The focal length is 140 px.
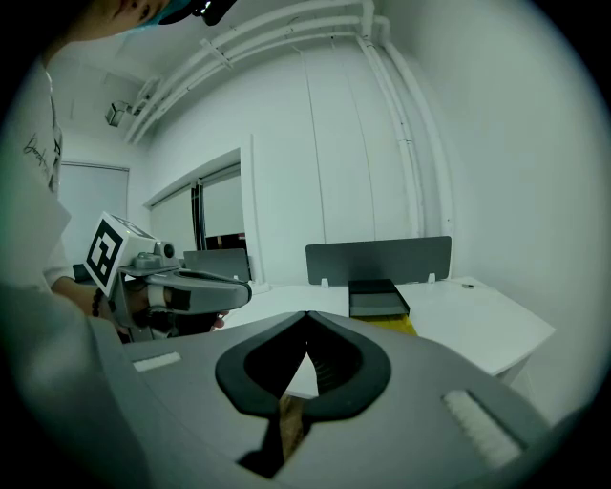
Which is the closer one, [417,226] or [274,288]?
[417,226]

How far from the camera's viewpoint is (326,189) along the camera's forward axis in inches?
33.44

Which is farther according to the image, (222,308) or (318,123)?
(318,123)

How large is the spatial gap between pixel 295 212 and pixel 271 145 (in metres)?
0.53

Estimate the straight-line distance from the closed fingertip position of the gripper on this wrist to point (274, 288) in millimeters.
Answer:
799

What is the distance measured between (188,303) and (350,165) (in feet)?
3.08

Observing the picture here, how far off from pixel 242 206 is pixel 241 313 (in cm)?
93.2

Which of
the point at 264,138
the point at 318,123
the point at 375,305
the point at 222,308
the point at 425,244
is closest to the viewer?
the point at 222,308

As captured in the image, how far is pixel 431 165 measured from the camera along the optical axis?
0.66 m

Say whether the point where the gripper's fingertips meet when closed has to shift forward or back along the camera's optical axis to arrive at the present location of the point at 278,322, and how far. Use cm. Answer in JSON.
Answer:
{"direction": "back", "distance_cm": 2.0}

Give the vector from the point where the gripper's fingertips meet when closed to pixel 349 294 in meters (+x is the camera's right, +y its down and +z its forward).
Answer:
(0.177, 0.159, 0.438)

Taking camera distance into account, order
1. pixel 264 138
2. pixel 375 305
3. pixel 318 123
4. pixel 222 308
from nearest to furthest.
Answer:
pixel 222 308, pixel 375 305, pixel 318 123, pixel 264 138

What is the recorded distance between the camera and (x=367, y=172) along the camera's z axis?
0.78m

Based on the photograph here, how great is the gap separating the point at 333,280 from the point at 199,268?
1.15 meters

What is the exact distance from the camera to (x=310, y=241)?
905mm

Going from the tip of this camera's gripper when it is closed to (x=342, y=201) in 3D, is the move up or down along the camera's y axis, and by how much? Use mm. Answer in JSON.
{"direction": "up", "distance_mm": 296}

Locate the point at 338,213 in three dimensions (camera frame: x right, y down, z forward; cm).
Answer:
(18.8, -17.0, 84.8)

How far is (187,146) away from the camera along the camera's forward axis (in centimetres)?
112.4

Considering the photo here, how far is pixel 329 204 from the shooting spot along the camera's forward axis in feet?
2.81

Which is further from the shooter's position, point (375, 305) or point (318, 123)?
point (318, 123)

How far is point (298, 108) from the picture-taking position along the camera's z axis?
819 mm

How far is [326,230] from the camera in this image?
2.881ft

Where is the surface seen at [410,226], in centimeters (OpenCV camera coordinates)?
(56.6, -8.2, 69.6)

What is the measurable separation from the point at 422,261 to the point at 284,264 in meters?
0.82

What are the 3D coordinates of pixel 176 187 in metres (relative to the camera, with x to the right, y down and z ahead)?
(-1.561, -0.644, 1.313)

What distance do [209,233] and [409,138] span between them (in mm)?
1832

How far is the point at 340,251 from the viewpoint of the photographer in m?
0.75
